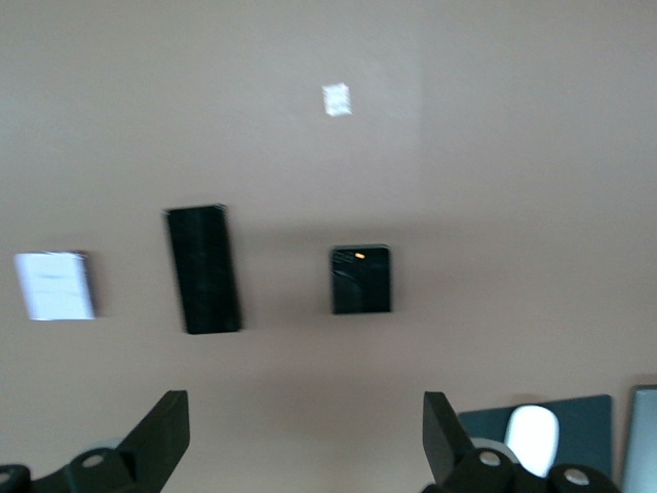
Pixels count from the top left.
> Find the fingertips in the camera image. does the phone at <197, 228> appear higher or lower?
higher
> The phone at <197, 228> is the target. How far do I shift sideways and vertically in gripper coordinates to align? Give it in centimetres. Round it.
15 centimetres left, 6 centimetres up
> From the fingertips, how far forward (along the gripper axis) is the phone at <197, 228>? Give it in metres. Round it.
approx. 0.31 metres
